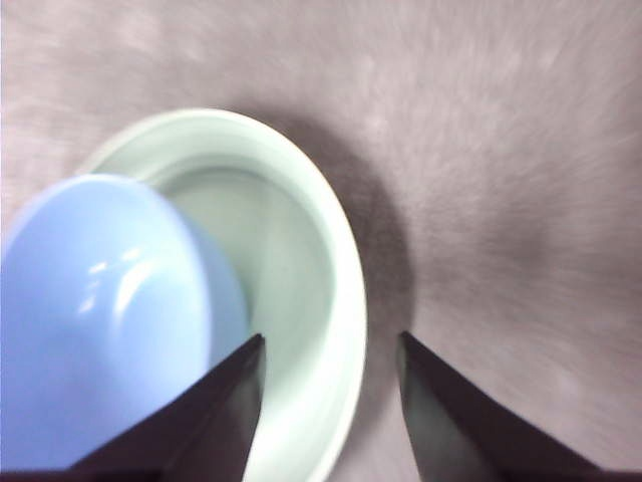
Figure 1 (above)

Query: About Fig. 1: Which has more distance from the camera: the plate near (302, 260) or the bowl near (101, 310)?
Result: bowl
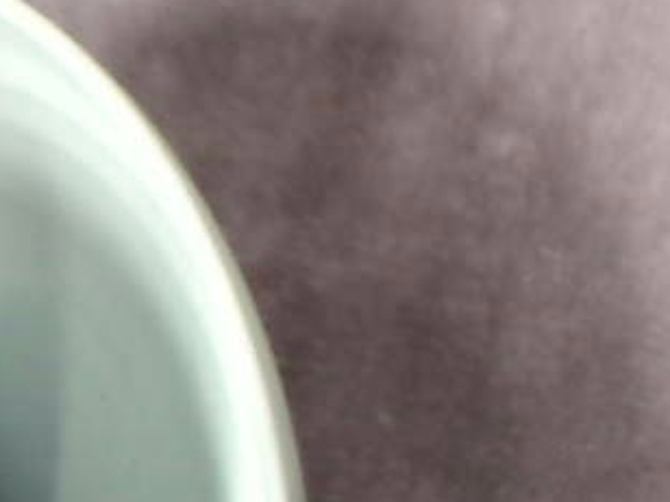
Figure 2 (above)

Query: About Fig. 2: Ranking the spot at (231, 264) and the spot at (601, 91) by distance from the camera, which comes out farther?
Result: spot at (601, 91)
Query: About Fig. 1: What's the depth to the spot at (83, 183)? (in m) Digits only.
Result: 0.197
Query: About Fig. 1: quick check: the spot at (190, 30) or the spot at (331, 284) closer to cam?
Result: spot at (331, 284)
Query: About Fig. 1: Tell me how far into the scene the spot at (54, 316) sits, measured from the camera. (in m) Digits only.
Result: 0.224
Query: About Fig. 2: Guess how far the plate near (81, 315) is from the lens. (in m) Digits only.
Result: 0.154
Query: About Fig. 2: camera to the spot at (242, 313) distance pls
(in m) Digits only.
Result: 0.120
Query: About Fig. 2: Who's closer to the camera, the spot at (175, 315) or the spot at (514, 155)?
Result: spot at (175, 315)
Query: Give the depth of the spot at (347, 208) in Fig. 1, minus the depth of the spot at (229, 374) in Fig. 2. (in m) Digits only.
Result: 0.075
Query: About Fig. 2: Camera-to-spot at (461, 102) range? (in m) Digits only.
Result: 0.204
